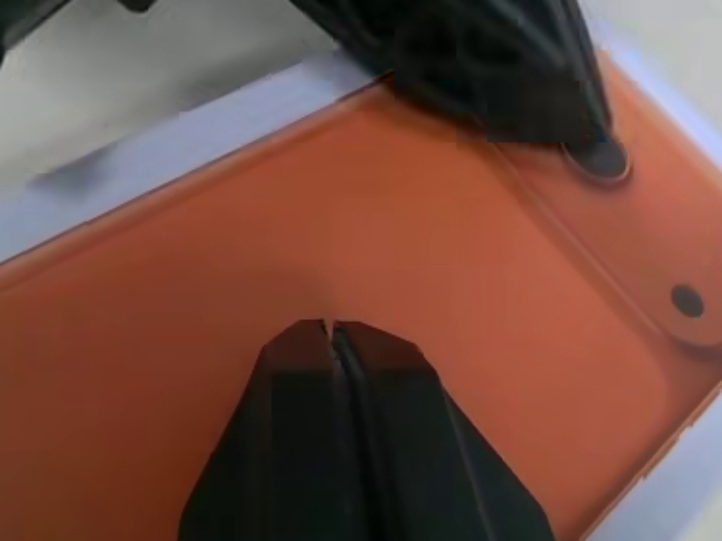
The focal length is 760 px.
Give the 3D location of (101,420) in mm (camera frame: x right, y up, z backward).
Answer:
(-31, -18, -87)

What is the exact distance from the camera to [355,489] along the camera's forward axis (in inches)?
2.59

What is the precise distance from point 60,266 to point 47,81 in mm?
56

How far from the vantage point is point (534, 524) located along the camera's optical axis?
0.221 ft

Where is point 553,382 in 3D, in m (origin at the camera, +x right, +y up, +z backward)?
(0.028, -0.017, -0.116)

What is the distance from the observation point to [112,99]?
0.451 ft

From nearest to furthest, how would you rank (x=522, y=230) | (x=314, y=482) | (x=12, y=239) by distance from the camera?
(x=314, y=482) < (x=12, y=239) < (x=522, y=230)

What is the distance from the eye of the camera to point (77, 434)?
8.5 cm

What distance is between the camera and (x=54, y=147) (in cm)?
12.9

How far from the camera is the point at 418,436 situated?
0.070 m

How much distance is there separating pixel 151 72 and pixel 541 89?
7.1 centimetres

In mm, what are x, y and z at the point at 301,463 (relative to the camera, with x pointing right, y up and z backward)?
(-5, -17, -66)

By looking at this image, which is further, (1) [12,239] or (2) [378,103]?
(2) [378,103]

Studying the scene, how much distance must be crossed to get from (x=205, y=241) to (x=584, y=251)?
0.064m

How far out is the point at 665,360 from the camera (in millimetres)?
127

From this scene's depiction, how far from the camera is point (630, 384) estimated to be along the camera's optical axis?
0.400 ft

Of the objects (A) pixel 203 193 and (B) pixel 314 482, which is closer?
(B) pixel 314 482

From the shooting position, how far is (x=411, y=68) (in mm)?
130

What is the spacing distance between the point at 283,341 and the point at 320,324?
0.43 inches

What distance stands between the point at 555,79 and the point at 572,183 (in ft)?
0.067

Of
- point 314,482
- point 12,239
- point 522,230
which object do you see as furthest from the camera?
point 522,230

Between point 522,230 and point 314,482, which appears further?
point 522,230
